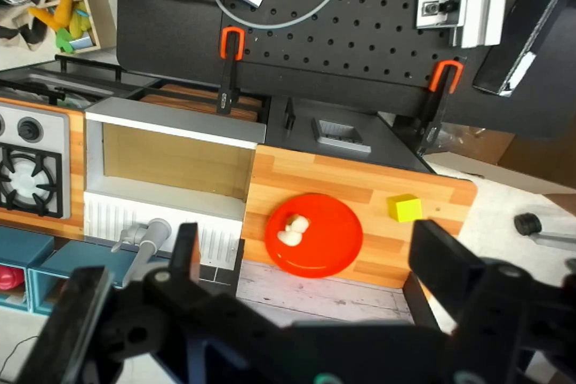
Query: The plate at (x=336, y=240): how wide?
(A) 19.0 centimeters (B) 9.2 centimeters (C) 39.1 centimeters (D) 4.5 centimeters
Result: A
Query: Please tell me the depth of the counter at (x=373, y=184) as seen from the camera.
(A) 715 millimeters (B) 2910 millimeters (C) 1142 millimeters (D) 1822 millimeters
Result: A
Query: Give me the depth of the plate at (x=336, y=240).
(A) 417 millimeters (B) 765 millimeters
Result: B
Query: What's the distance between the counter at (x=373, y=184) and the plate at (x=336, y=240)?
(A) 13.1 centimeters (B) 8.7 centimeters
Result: A
